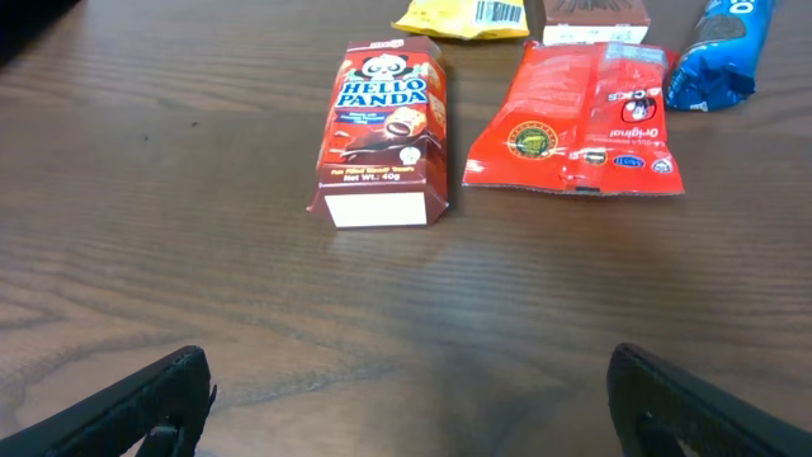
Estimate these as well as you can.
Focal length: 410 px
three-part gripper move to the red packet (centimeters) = right 10.3; up 2.9; forward 16.7
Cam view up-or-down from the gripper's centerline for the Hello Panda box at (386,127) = up
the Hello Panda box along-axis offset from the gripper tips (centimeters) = 16.2
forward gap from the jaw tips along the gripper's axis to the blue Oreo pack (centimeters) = 21.6
